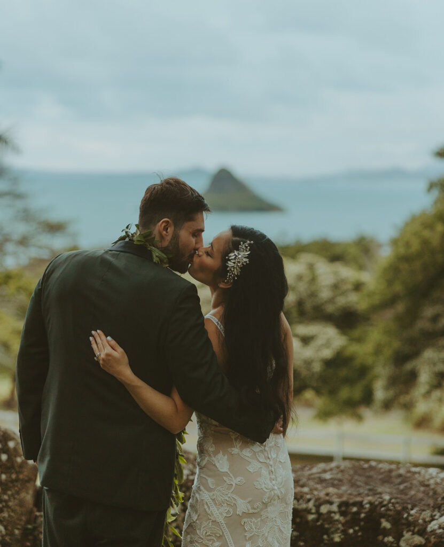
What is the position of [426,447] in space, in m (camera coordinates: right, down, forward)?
(6.43, 5.48, 18.48)

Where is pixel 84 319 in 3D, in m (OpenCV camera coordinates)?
(-0.48, 0.16, 2.07)

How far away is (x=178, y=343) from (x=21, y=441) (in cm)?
87

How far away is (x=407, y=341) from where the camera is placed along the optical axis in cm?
1424

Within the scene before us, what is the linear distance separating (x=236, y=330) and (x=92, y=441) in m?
0.68

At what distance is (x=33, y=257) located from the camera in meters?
14.0

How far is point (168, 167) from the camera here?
2.70 metres

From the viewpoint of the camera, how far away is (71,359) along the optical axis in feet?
6.82

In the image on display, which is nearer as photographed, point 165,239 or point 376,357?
point 165,239

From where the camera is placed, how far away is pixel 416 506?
3010mm

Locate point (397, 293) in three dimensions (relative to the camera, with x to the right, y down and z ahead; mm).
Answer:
(4321, 494, 14508)

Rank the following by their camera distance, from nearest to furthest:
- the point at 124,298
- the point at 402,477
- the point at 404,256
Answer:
the point at 124,298, the point at 402,477, the point at 404,256

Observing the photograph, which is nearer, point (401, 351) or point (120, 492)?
point (120, 492)

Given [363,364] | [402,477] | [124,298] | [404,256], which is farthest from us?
[363,364]

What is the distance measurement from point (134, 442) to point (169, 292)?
537 millimetres

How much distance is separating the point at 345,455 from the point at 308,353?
301cm

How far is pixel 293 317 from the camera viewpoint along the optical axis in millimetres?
17719

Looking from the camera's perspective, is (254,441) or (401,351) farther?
(401,351)

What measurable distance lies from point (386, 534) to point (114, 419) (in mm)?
1731

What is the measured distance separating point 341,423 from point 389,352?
195 inches

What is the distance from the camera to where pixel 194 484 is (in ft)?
8.02

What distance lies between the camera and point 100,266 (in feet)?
6.82

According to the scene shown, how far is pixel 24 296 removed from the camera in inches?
454
